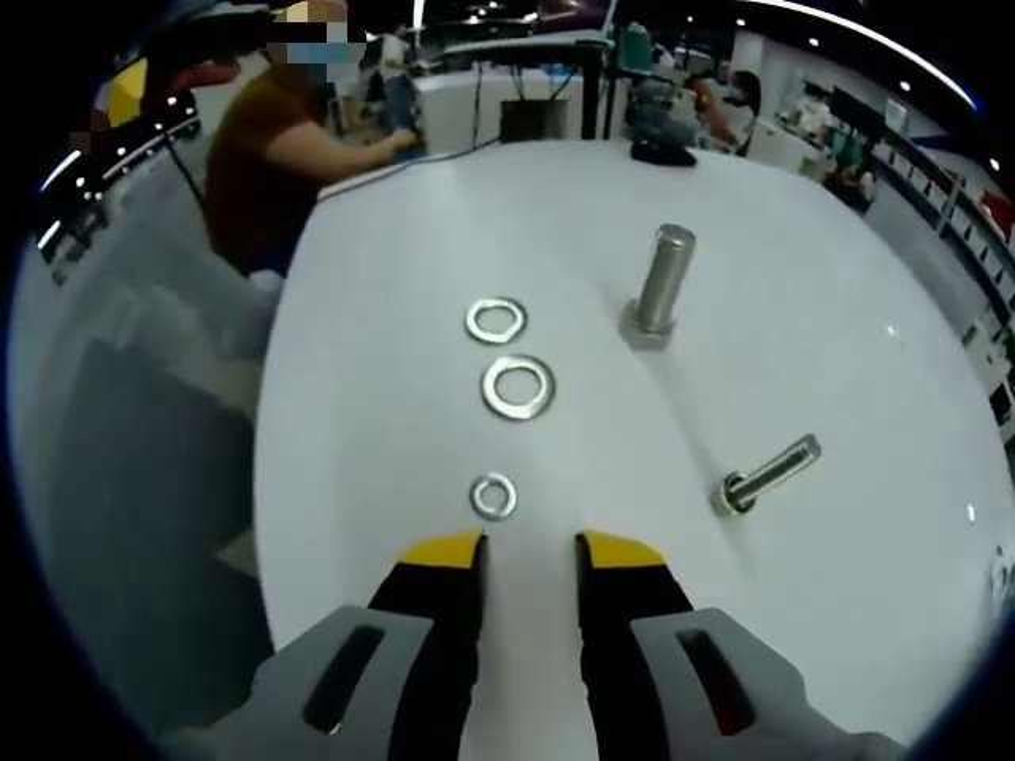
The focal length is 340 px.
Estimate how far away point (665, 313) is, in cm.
16.1
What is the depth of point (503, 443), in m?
0.149
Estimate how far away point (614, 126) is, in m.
1.573
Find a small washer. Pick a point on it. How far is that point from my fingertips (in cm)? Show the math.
Where the fingertips would meet: pixel (529, 541), depth ≈ 12.5 cm
Small washer: pixel (484, 305), depth ≈ 19.6 cm
Ahead = object depth - fingertip depth = 19.6 - 12.5 = 7.1 cm
Right of the fingertips ≈ -2.5 cm
Down from the fingertips ≈ -11.1 cm
Total distance = sqrt(ahead^2 + right^2 + down^2) = sqrt(7.1^2 + (-2.5)^2 + (-11.1)^2) = 13.4 cm
